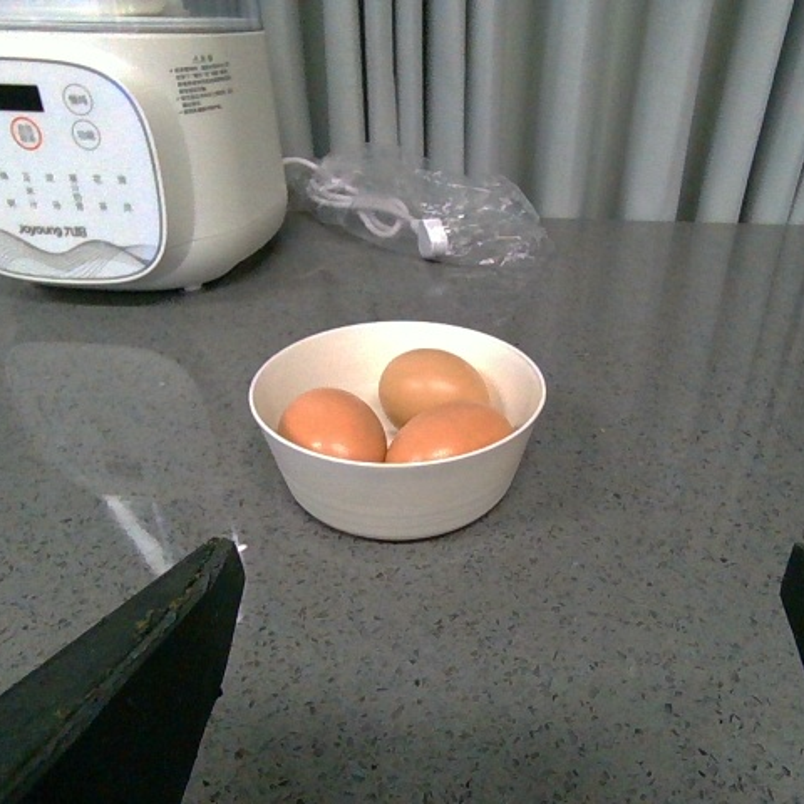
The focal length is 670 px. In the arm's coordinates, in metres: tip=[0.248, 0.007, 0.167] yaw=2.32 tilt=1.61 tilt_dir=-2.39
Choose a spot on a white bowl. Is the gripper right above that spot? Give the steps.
White bowl: at (397, 481)
Spot straight below the gripper: below the picture
Offset right in the picture ≈ -0.027 m
Offset up in the picture ≈ 0.108 m
Picture right, in the arm's axes = (cos(yaw), sin(yaw)) = (cos(2.32), sin(2.32)) = (-0.681, 0.732)
Picture up, in the arm's axes = (-sin(yaw), cos(yaw)) = (-0.732, -0.681)
Move = offset right · picture right + offset up · picture up = -0.027 · (-0.681, 0.732) + 0.108 · (-0.732, -0.681) = (-0.061, -0.093) m
New position = tip + move = (0.248, 0.007) + (-0.061, -0.093) = (0.187, -0.086) m
Distance to move = √((-0.061)² + (-0.093)²) = 0.111 m
Lined up (within 0.02 m)? 0.111 ≥ 0.02, so no
